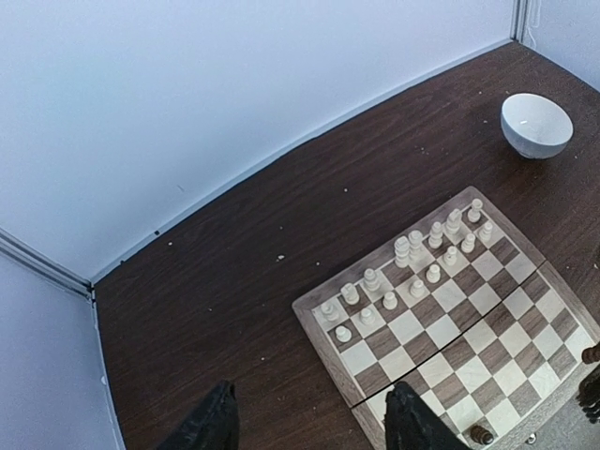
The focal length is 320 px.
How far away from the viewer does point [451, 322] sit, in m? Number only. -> 0.313
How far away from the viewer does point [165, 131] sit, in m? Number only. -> 0.439
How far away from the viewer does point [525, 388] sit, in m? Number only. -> 0.252
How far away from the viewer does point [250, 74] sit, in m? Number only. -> 0.438
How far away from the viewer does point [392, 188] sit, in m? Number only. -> 0.448
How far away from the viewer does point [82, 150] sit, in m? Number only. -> 0.384
